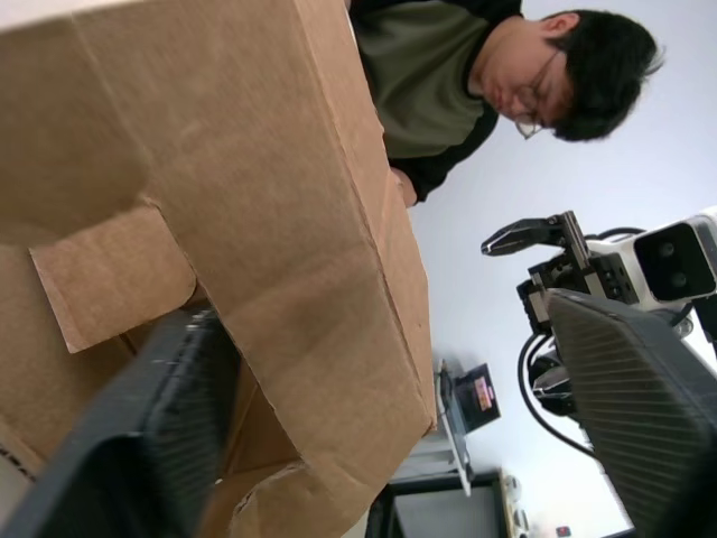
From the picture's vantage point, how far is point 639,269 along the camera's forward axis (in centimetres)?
27.9

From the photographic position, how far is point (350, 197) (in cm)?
7.9

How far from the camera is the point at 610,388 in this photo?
0.256 ft

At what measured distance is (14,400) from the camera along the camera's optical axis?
7.5cm

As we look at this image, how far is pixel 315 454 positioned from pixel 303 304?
35 mm

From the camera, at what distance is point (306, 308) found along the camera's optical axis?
0.077 m

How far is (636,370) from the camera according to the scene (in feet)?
0.229

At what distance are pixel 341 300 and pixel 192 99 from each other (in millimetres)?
42

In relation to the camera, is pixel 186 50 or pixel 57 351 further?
pixel 57 351

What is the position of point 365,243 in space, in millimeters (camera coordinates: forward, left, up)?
(83, -1, 4)

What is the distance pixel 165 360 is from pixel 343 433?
42 mm

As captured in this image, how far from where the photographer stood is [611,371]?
78mm

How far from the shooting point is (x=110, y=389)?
6.3 cm

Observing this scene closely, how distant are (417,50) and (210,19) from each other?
0.912m

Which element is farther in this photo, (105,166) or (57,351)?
(57,351)

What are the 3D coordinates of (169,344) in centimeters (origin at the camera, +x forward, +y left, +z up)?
(7.2, 3.2, -1.3)

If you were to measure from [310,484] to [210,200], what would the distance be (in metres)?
0.064

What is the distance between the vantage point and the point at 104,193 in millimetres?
62

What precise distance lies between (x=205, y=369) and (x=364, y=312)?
31mm

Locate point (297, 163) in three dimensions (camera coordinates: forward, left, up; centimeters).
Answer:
(7.3, 1.0, 1.7)

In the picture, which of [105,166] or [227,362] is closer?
[105,166]
